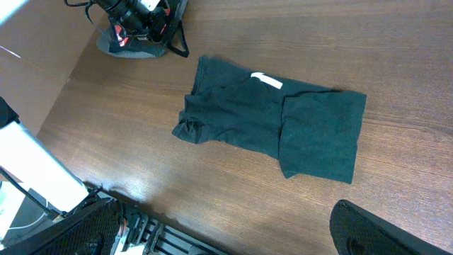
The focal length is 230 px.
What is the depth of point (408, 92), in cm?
44.1
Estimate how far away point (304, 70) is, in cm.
54.1
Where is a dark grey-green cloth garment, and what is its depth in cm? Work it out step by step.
Pixel: (294, 122)
Opposite edges: (185, 102), (356, 143)
Size in pixels = √((356 − 185)² + (143 − 102)²) = 176 px
Physical size ≈ 37.5 cm
Depth = focal length × physical size / size in pixels = 230 × 37.5 / 176 = 49.0 cm
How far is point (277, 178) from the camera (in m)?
0.47
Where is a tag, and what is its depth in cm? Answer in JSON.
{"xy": [265, 78], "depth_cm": 55.2}
